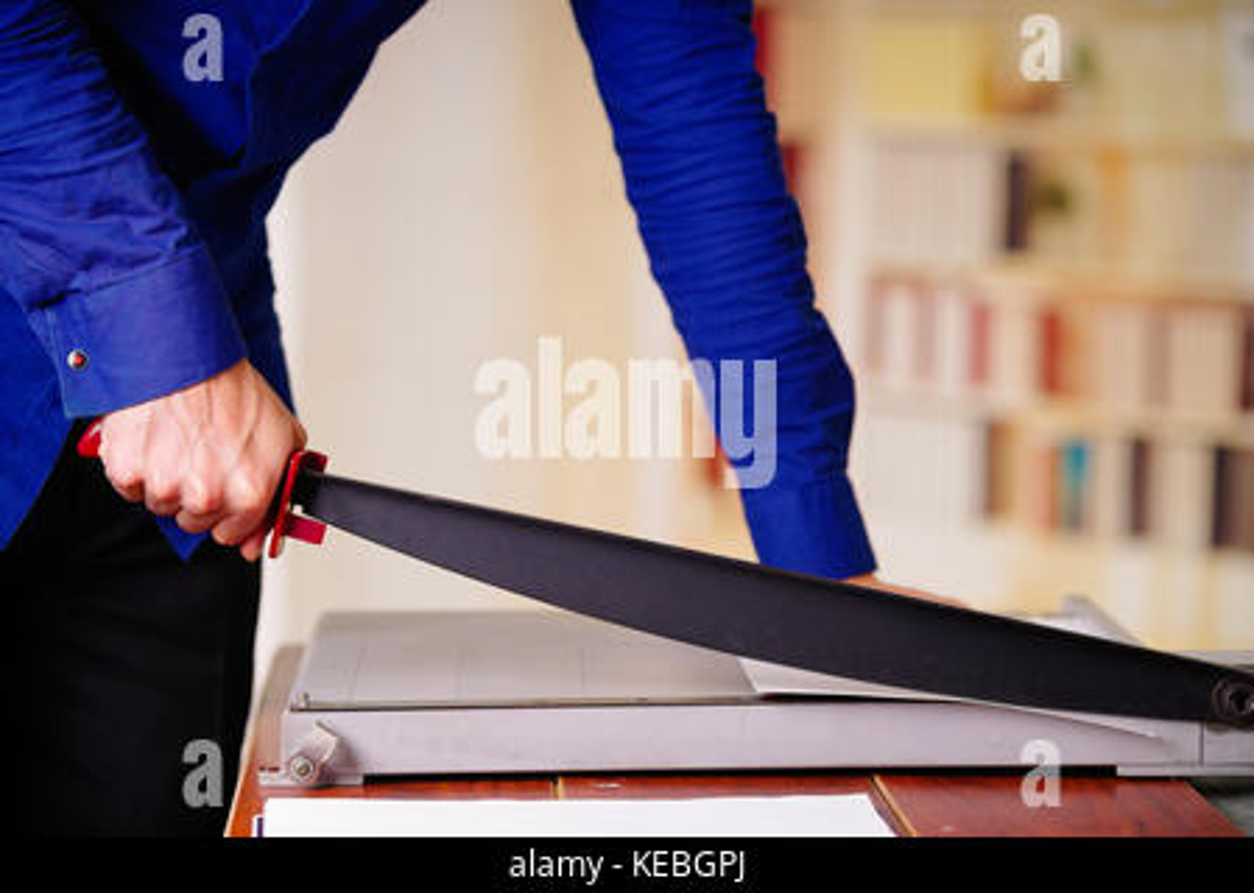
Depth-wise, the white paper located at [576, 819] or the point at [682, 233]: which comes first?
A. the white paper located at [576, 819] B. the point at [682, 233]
A
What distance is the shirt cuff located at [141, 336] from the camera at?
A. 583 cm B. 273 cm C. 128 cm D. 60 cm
C
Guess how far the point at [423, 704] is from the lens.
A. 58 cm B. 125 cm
B
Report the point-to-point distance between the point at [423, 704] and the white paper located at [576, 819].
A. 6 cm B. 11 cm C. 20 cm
B
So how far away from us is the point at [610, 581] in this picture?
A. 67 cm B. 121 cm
B
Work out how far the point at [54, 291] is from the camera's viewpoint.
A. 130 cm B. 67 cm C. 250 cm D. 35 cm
A
